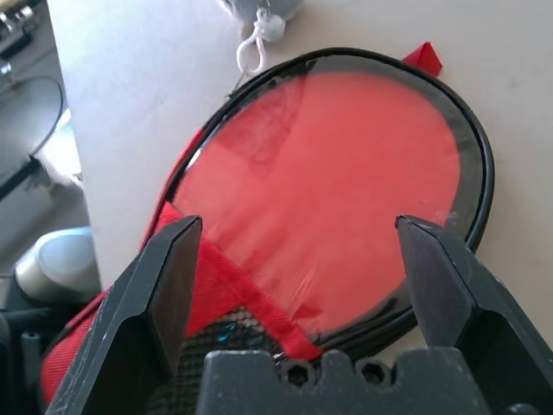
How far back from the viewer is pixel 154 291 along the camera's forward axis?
0.083 metres

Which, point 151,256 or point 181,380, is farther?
point 181,380

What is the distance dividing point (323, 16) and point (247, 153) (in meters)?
0.139

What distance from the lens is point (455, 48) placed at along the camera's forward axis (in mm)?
214

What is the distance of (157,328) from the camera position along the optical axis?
0.081m

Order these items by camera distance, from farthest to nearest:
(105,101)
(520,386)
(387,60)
(105,101)
(387,60)
(520,386)

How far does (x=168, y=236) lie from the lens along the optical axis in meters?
0.103

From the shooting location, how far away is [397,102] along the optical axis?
0.198 meters

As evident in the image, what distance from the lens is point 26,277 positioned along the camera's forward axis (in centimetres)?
34.3

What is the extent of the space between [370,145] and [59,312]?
0.352m

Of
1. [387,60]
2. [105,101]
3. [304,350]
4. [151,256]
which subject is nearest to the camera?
[151,256]

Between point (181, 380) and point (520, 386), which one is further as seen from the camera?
point (181, 380)

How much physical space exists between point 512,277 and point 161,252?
0.481 ft

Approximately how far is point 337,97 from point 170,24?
0.209 meters

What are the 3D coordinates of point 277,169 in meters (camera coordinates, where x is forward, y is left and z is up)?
(0.201, -0.003, 0.022)

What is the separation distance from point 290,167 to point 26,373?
28.2 cm

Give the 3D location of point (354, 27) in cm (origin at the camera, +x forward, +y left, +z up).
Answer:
(25.1, -6.1, 13.3)

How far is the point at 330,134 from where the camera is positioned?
0.201 meters

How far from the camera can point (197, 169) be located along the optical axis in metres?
0.220

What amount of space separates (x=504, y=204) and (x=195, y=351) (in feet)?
0.532

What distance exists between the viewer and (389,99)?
7.89 inches

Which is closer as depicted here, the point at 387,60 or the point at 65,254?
the point at 387,60

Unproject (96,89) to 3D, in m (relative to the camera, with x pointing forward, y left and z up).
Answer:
(0.316, 0.165, 0.110)
